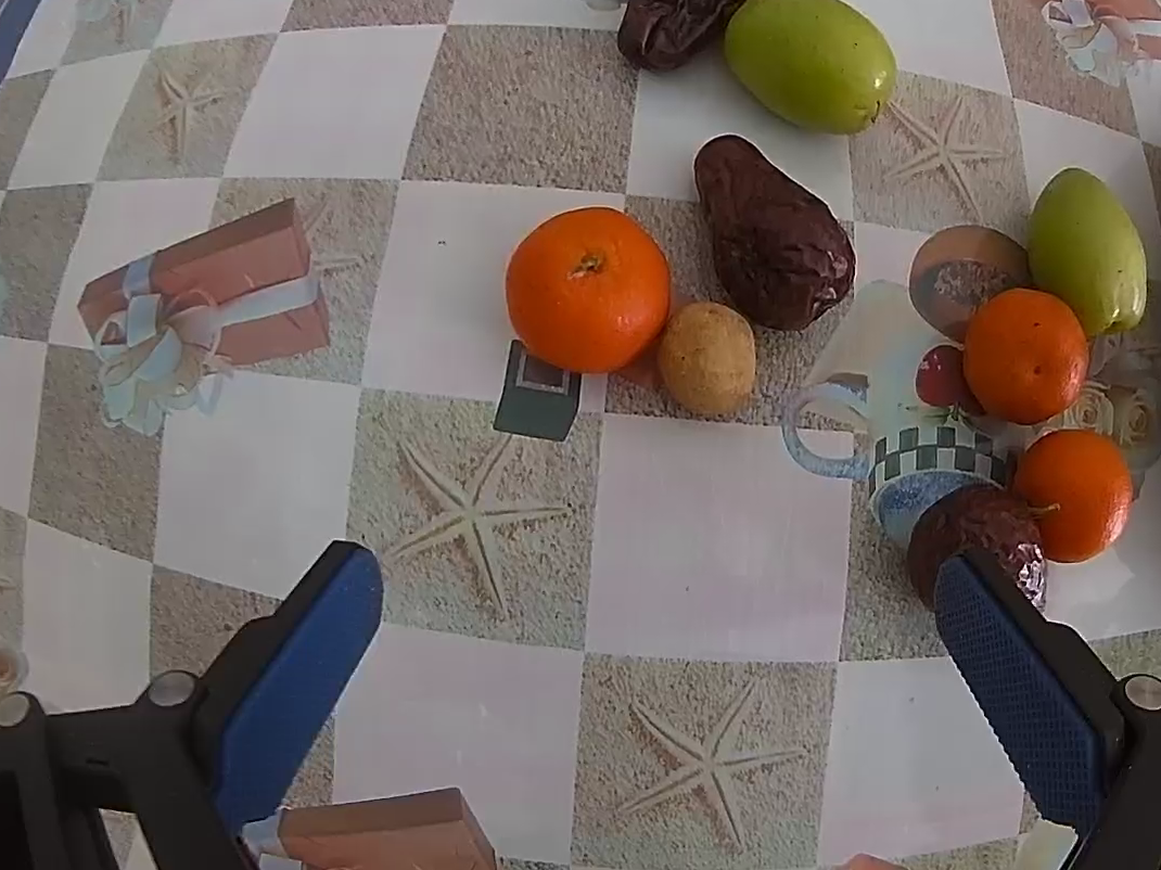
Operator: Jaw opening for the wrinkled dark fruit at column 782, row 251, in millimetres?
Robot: 31 millimetres.
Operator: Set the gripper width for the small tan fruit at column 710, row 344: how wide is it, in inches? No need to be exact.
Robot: 1 inch.
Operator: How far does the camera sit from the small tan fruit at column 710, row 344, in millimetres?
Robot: 152 millimetres.
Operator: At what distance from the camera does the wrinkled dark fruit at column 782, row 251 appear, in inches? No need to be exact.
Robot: 6 inches.
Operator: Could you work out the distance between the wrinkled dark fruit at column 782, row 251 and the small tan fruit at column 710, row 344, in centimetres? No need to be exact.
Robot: 3 centimetres.
